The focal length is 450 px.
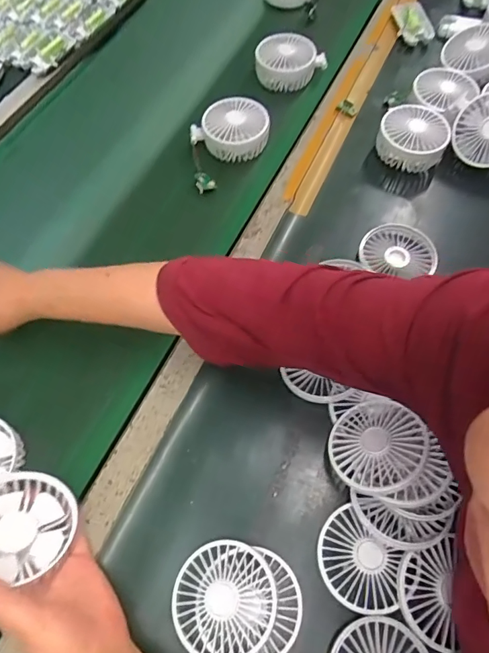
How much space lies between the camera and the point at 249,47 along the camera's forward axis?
0.82 metres

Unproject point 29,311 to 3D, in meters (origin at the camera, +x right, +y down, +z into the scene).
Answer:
(-0.206, -0.014, 0.440)

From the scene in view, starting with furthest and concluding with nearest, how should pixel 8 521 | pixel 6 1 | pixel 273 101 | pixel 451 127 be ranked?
pixel 6 1 → pixel 273 101 → pixel 451 127 → pixel 8 521

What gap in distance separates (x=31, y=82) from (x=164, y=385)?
0.56 meters

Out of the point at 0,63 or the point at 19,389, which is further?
the point at 0,63

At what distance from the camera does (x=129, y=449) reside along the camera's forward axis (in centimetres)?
44.5

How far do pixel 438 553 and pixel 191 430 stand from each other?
24.5cm

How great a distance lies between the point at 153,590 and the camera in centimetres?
39.1

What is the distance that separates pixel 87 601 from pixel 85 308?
24.6cm

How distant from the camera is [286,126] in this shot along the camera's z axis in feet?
2.37

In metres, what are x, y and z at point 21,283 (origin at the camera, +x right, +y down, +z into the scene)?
(-0.215, -0.042, 0.442)

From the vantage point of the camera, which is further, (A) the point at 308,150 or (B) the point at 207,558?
(A) the point at 308,150

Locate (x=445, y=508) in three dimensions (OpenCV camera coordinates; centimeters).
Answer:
(17.7, 16.1, 39.3)

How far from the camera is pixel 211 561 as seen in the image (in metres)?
0.39

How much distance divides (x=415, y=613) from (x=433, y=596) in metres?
0.02

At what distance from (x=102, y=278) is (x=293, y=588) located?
0.32 meters

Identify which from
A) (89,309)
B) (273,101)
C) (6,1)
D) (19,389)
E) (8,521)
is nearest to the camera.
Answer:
(8,521)

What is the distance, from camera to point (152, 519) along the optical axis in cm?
41.3

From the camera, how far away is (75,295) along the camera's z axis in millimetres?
432

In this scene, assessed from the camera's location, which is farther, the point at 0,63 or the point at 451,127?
the point at 0,63

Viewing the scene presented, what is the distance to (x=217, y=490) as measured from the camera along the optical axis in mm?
437

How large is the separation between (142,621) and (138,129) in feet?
2.98

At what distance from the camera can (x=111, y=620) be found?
13.74 inches
